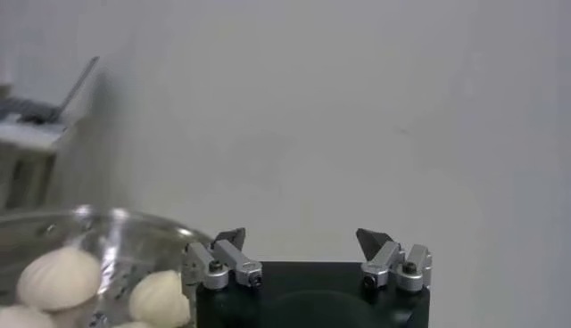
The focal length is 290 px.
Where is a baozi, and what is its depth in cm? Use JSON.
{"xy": [60, 278], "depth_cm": 31.8}
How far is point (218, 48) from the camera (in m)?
0.760
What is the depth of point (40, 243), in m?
0.375
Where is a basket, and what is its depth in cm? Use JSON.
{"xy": [137, 241], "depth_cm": 44.2}
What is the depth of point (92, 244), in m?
0.419
